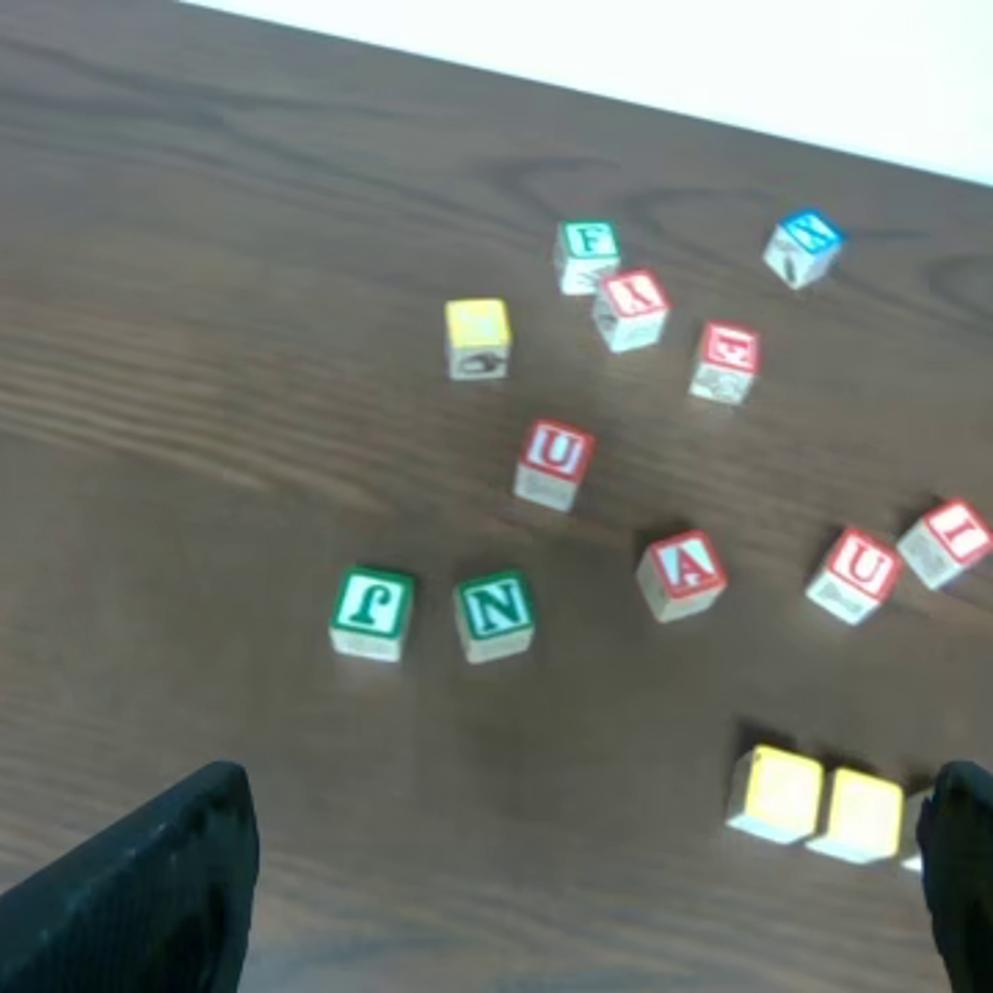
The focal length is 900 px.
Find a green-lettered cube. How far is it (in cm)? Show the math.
Location: (495, 602)
Opposite edges: (486, 578), (503, 654)
Size in the image = √((503 - 486)² + (654 - 578)²) = 78 px
Physical size ≈ 3.4 cm
Depth = focal length × physical size / size in the image = 900 × 3.4 / 78 = 39.2 cm
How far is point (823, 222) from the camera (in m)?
0.548
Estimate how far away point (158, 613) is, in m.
0.401
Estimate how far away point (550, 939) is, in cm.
36.3
